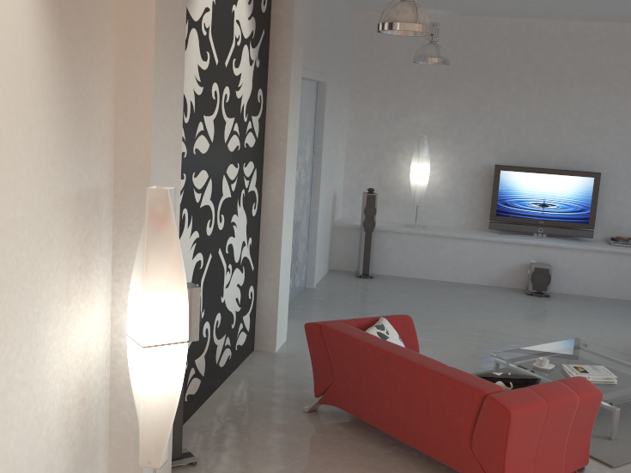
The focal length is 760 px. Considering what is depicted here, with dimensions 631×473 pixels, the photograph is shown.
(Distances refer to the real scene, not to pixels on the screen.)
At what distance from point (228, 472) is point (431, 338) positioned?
340 cm

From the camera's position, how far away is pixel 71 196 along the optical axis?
3.46m

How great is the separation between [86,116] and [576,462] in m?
3.41

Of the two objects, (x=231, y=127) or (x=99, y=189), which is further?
(x=231, y=127)

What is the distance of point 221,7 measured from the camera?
16.9 feet

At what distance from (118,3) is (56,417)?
1.98 m

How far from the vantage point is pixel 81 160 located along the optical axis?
11.5ft

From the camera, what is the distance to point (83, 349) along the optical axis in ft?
12.2

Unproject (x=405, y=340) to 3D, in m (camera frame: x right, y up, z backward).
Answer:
(0.67, -0.77, -5.64)

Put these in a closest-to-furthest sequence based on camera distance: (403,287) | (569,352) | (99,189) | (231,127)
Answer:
(99,189) → (231,127) → (569,352) → (403,287)

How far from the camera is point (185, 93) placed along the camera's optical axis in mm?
4664

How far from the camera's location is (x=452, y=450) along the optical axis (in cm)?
441

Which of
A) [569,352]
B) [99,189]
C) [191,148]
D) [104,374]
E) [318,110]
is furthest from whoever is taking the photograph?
[318,110]

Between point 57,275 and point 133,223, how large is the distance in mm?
565

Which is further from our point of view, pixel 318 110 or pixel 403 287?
pixel 403 287

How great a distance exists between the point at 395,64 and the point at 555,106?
2211 mm

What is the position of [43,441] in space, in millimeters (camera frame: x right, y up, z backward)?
(-1214, -915, -3424)

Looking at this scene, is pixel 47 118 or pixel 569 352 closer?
pixel 47 118

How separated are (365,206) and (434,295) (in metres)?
1.49

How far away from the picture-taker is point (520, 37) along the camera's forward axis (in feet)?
32.9

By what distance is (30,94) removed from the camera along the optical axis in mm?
3066

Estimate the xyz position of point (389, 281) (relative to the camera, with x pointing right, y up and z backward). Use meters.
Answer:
(0.96, -0.58, -9.92)

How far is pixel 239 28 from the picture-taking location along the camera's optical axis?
18.3ft
